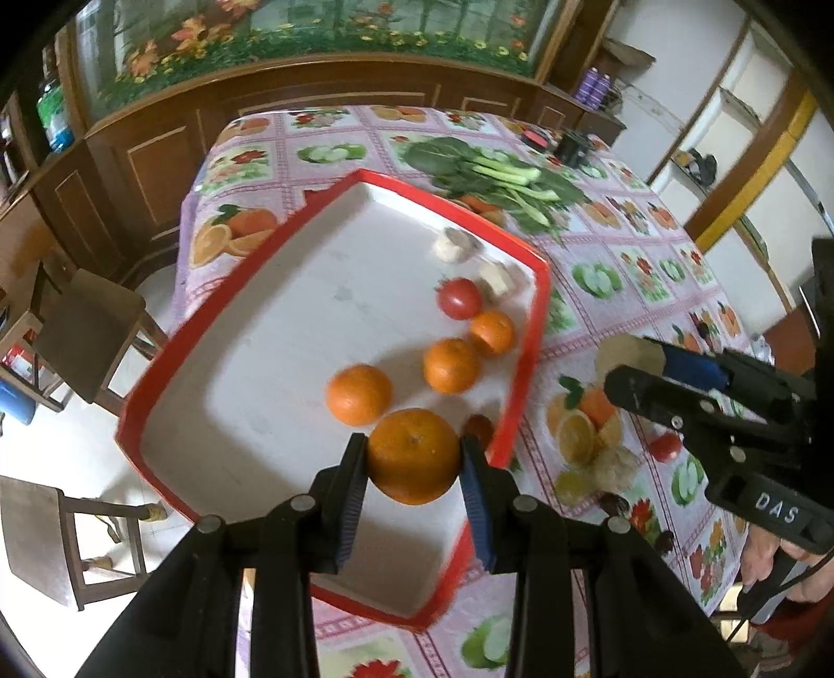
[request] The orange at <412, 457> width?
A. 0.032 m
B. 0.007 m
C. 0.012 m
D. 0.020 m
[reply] A. 0.032 m
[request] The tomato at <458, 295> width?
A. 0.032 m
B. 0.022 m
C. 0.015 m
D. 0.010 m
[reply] A. 0.032 m
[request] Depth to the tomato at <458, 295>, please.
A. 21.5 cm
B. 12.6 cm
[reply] A. 21.5 cm
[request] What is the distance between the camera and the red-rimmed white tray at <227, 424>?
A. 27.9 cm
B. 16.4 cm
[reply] B. 16.4 cm
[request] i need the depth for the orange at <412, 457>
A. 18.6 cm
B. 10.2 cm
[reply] B. 10.2 cm
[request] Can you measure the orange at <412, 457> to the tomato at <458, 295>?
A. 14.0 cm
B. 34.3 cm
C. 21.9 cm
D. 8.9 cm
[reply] A. 14.0 cm
